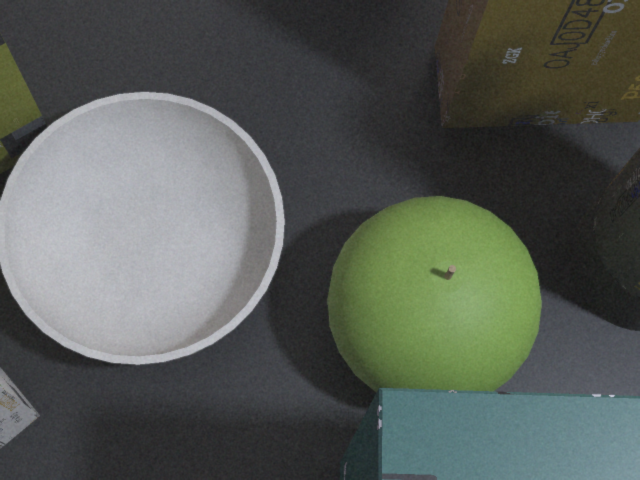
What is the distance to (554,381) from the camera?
0.45m

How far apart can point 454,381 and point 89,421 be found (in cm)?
14.9

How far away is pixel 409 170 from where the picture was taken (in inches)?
18.82

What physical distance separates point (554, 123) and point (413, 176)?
0.07m

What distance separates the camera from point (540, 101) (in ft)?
1.51

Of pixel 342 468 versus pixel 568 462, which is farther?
pixel 342 468

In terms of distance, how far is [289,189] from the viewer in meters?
0.47

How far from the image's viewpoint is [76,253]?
0.46 metres

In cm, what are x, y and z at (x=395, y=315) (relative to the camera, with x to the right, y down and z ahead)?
(2.6, 2.6, 38.8)

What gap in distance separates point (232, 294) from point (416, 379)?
9.1 centimetres

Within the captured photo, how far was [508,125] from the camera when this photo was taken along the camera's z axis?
0.48 m

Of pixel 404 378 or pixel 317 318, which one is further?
pixel 317 318

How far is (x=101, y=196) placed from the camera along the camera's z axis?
46.5cm

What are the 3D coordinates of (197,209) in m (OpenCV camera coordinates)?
(-0.051, -0.013, 0.465)

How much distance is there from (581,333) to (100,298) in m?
0.20

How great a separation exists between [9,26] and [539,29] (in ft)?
0.77

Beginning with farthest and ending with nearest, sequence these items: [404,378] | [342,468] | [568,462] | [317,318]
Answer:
[317,318] → [342,468] → [404,378] → [568,462]

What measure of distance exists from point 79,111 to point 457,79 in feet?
0.49

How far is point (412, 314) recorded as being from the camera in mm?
386

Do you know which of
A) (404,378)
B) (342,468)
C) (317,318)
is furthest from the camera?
(317,318)

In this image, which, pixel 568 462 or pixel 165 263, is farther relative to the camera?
pixel 165 263

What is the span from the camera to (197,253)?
18.08 inches

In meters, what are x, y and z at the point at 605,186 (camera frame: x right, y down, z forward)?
(0.123, -0.023, 0.479)
